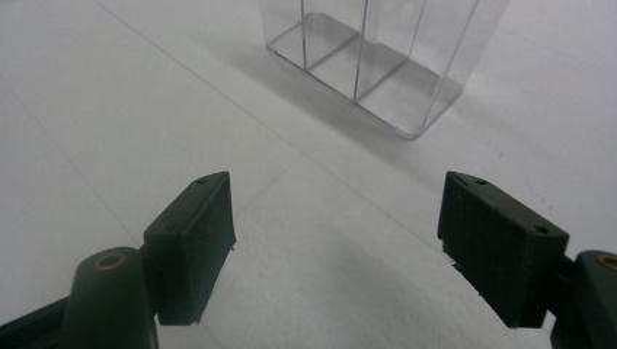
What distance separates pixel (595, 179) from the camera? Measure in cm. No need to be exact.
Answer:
Roughly 16 cm.
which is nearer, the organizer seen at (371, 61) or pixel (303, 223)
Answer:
The nearer one is pixel (303, 223).
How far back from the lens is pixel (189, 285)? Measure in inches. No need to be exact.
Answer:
Estimated at 3 in.
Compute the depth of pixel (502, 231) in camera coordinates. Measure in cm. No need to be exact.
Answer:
Roughly 7 cm from the viewpoint.
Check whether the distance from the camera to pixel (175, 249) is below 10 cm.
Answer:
Yes.
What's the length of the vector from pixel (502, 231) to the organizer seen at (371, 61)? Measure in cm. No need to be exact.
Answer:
Straight line: 17 cm.
